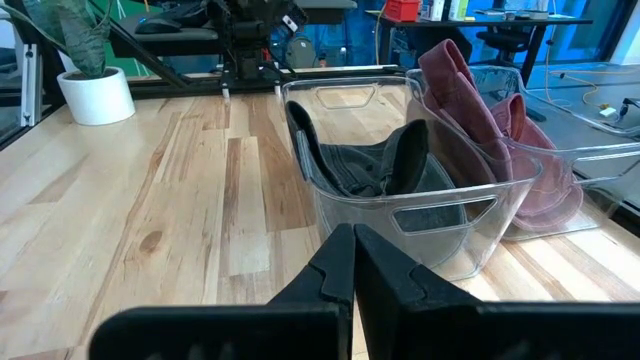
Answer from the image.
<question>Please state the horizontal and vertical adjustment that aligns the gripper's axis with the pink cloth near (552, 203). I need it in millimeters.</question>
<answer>right by 229 mm, then down by 85 mm</answer>
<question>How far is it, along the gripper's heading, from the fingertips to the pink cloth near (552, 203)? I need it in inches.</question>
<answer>8.3 in</answer>
